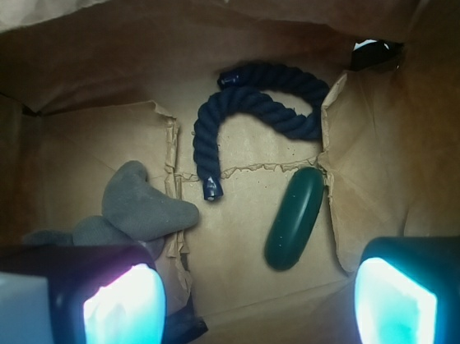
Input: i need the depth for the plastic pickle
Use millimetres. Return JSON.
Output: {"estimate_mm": 175}
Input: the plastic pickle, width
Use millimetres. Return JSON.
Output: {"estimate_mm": 25}
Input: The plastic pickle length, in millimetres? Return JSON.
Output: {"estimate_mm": 74}
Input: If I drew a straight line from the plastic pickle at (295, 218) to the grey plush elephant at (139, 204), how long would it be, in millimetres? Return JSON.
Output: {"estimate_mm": 95}
